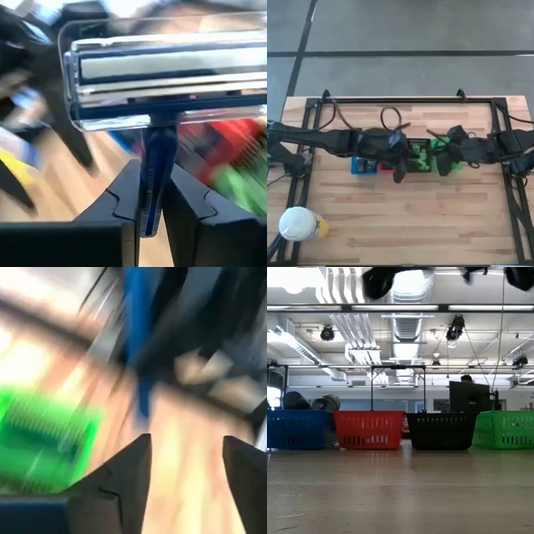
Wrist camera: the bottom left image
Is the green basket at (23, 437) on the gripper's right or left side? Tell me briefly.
My answer: left.
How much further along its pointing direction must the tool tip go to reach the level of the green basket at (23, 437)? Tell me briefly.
Roughly 9.5 in ahead of the tips.
